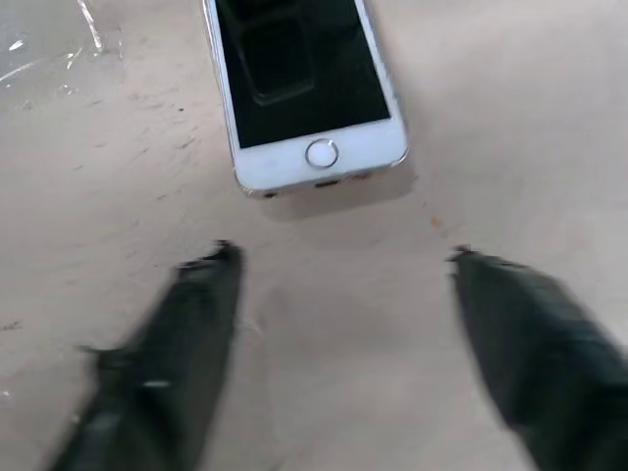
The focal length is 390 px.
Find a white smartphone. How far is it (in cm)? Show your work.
Location: (315, 120)
Edges: (224, 101), (386, 70)
Apparent span = √((386 − 224)² + (101 − 70)²) = 165 px
Real span ≈ 5.4 cm
Distance = focal length × real span ÷ apparent span = 390 × 5.4 ÷ 165 = 12.8 cm
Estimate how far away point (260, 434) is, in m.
0.110
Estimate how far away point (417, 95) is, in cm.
14.0
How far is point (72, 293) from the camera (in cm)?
13.1
